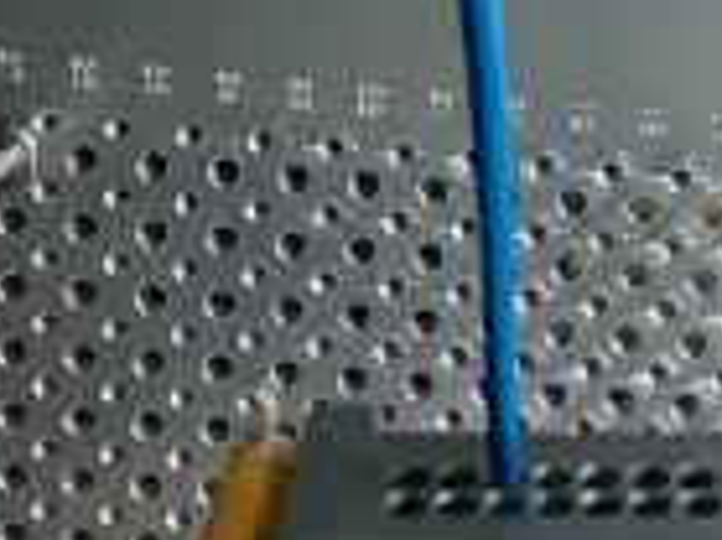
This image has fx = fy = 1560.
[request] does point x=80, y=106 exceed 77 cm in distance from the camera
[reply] no
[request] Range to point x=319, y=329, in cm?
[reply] 46.3 cm
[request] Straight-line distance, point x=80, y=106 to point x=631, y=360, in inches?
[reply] 6.8 in
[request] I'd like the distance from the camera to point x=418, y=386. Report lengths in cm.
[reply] 46.9 cm
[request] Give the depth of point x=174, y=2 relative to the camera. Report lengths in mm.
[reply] 438 mm
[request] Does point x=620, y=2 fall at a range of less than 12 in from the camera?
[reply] no
